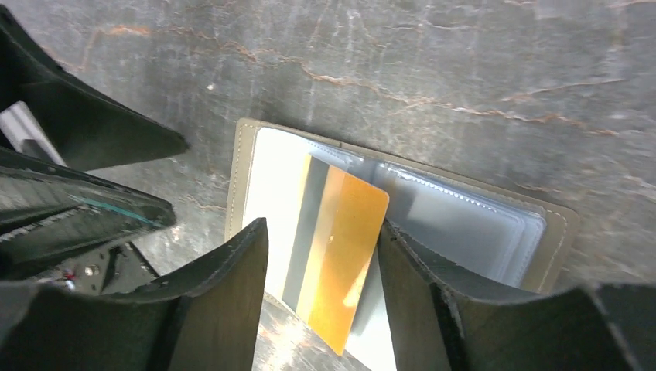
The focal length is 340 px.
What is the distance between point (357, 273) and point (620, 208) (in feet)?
0.33

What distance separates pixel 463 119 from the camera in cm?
14.0

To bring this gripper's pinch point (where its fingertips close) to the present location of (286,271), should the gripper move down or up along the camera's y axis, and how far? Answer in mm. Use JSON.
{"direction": "down", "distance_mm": 28}

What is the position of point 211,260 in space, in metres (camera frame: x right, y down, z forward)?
(-0.033, 0.021, 0.095)

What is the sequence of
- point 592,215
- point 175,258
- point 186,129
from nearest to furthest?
1. point 592,215
2. point 186,129
3. point 175,258

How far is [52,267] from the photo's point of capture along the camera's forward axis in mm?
148

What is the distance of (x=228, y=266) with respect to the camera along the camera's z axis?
91 mm

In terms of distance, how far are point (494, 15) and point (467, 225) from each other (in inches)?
3.34

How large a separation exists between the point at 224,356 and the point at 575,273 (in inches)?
5.00

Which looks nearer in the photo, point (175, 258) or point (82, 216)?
point (82, 216)

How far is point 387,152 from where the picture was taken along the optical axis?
0.522 feet

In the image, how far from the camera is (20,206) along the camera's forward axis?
0.440 feet

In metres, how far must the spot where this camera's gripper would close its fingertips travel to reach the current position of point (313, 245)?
0.02

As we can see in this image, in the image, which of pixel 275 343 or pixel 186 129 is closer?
pixel 275 343

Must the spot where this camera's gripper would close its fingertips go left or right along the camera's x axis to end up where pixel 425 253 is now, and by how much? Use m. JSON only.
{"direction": "right", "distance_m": 0.031}

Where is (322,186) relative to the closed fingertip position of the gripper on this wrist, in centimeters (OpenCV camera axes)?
(0.0, -1.7, 0.5)

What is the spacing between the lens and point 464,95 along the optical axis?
0.14 meters

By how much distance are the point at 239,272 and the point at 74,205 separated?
9.4cm

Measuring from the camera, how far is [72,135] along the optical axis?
0.672 ft

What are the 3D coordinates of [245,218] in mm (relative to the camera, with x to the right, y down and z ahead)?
(-46, 18, 190)

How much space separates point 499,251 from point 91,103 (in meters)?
0.23

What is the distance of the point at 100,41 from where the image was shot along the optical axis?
11.09 inches

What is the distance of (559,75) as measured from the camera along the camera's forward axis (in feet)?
0.40

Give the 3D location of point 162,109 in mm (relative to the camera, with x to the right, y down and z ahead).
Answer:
(-121, -57, 246)

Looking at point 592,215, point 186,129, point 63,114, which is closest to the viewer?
point 592,215

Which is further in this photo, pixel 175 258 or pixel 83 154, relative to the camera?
pixel 175 258

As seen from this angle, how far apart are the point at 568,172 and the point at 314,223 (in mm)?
105
